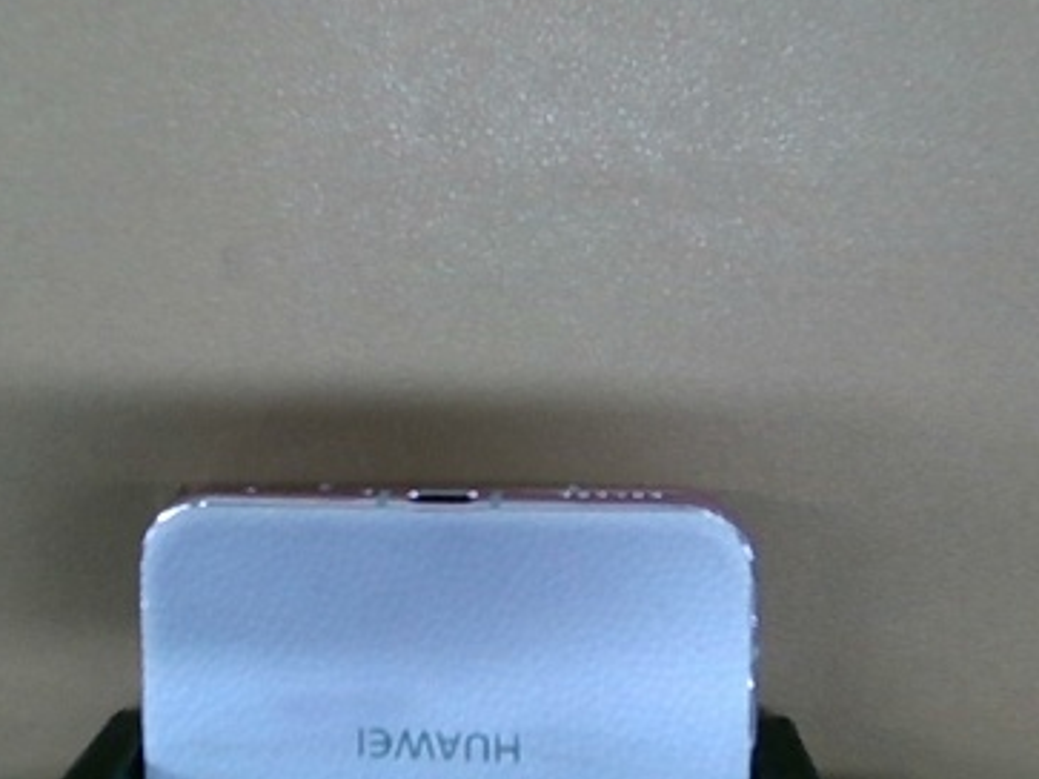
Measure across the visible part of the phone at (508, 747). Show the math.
Real size ≈ 6.9 cm
Opposite edges: (147, 747), (751, 747)
Size in pixels = 751 - 147 = 604 px
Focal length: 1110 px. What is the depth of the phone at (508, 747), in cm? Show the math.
Depth = focal length * real size / size in pixels = 1110 * 6.9 / 604 = 12.7 cm
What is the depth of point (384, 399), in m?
0.15
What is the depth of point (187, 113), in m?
0.14
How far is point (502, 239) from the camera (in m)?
0.15
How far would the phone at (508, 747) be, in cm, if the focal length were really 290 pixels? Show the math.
Depth = focal length * real size / size in pixels = 290 * 6.9 / 604 = 3.3 cm
